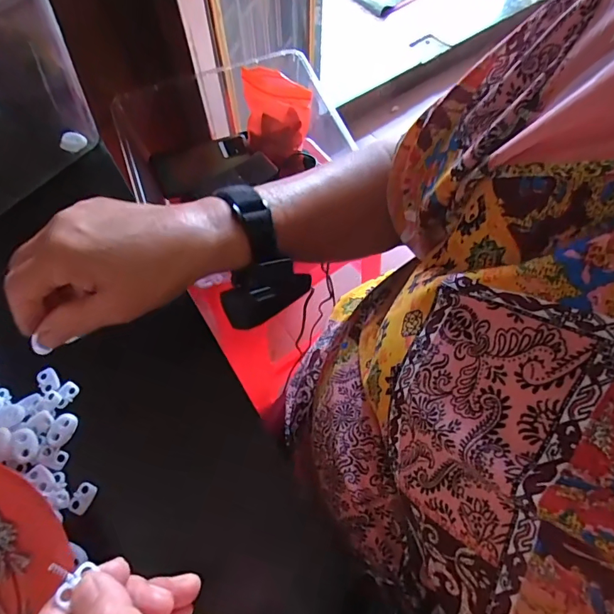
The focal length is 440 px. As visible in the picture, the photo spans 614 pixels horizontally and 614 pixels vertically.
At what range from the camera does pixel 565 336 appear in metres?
0.177

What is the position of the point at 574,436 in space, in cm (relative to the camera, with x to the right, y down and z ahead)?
(10.4, 5.0, 17.2)

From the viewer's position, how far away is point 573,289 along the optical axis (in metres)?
0.168

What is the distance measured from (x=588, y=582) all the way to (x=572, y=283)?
11.3cm

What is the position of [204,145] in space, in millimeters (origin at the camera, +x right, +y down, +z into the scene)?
(-165, -261, 702)

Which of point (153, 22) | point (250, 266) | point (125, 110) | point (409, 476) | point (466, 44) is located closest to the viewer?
point (409, 476)

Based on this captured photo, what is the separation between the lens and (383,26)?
6.098 ft

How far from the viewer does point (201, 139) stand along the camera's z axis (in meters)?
0.729

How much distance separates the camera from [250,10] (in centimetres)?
73.7

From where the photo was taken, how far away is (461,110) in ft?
0.835

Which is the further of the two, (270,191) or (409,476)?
(270,191)

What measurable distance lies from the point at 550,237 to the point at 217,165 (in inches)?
23.79

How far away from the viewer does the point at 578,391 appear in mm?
171

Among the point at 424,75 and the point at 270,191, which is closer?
the point at 270,191

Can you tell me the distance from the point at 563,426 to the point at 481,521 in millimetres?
59

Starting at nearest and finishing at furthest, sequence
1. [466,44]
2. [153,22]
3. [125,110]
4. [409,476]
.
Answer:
[409,476] < [153,22] < [125,110] < [466,44]

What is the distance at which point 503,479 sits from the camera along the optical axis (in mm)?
181

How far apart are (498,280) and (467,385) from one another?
5.0cm

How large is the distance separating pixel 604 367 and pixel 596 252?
0.045m

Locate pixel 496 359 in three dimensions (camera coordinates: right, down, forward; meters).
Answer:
(0.084, 0.023, 0.195)

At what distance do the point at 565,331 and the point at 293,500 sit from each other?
0.288 m

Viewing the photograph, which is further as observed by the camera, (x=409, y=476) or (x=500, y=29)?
(x=500, y=29)

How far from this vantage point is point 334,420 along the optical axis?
1.009 ft
